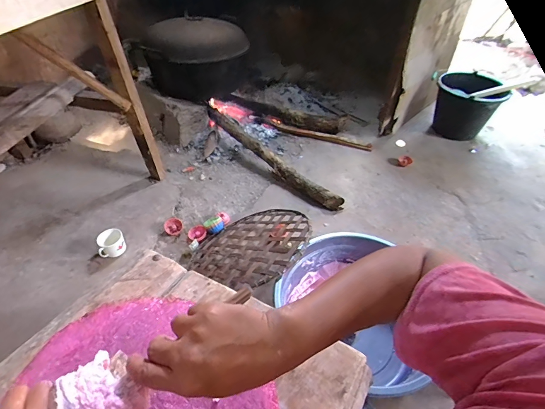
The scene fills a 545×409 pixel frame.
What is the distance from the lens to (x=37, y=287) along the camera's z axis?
1.018 metres

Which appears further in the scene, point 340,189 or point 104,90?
point 340,189

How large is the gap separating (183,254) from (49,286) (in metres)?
0.416

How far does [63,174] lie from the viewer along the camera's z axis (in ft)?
4.614

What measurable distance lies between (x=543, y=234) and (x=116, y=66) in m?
1.582

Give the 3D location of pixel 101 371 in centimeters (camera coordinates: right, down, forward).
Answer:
(-15.8, 15.4, 30.3)

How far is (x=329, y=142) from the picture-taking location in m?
1.597

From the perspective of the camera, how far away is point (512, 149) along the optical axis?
1537 millimetres

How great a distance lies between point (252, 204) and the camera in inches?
50.76

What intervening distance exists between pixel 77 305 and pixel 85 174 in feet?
3.128

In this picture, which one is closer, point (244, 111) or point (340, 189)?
point (340, 189)

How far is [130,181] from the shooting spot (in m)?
1.380

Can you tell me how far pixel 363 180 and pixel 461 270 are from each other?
104.5cm

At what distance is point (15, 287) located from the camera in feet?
3.265

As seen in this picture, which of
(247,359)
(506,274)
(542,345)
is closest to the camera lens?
(542,345)

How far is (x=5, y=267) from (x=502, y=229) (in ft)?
5.655

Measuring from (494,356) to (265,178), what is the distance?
4.055 feet

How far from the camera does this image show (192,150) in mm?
1559

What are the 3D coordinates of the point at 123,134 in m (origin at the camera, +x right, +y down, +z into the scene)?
(-0.723, -0.338, 1.589)

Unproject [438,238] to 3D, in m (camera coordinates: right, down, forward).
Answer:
(0.608, 0.123, 1.201)

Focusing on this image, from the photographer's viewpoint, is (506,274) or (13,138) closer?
(13,138)

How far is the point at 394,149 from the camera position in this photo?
1534mm

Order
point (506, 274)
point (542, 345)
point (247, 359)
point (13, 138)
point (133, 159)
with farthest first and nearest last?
1. point (133, 159)
2. point (506, 274)
3. point (13, 138)
4. point (247, 359)
5. point (542, 345)
